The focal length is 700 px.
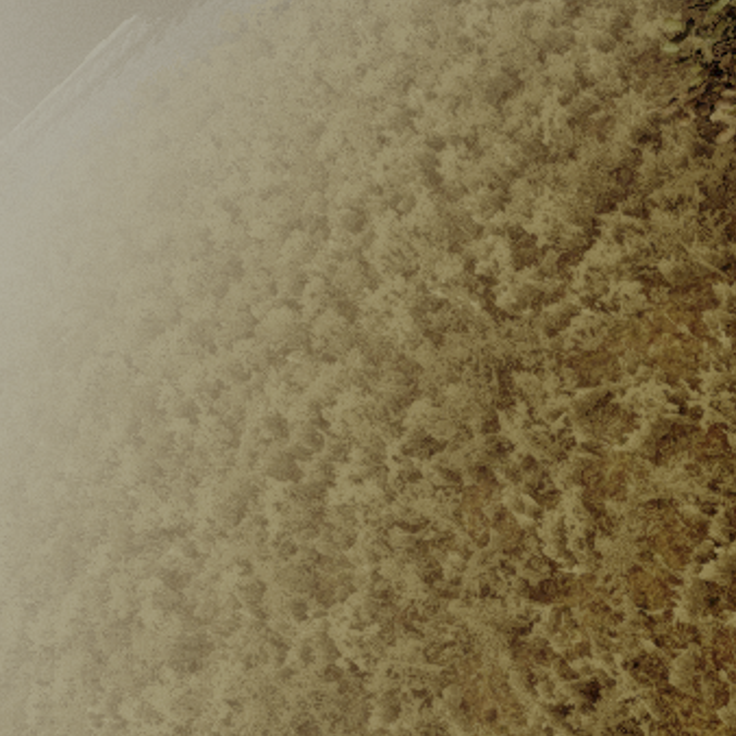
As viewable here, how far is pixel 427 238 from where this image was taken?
825 cm

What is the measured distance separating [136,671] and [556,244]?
6952 millimetres

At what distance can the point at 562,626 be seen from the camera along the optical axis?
224 inches

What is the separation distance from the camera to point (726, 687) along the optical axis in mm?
4929

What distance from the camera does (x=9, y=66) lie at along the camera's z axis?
1742 centimetres

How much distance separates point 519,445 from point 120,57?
56.6 feet

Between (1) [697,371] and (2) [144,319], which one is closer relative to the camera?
(1) [697,371]

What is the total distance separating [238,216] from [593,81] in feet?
19.1

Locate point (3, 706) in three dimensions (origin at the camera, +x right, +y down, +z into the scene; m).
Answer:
(-4.99, 4.53, 9.57)

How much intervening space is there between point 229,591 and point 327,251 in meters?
4.21

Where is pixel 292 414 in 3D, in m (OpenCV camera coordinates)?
(-0.91, 0.50, 8.10)

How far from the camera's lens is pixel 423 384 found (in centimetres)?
715

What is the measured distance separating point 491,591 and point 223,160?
935cm

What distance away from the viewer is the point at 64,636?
9.47 metres

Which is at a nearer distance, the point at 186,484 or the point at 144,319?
the point at 186,484

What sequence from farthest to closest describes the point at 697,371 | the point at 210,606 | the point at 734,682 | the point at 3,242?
the point at 3,242
the point at 210,606
the point at 697,371
the point at 734,682

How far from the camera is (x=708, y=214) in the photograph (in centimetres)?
563

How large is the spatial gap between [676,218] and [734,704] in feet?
11.0

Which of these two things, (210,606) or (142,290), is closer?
(210,606)

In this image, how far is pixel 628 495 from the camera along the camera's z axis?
547 cm

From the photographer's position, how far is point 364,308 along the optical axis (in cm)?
766

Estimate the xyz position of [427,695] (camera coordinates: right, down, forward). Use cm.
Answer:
(42, 254, 596)

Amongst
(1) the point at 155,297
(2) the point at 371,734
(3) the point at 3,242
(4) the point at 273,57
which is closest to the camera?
(2) the point at 371,734
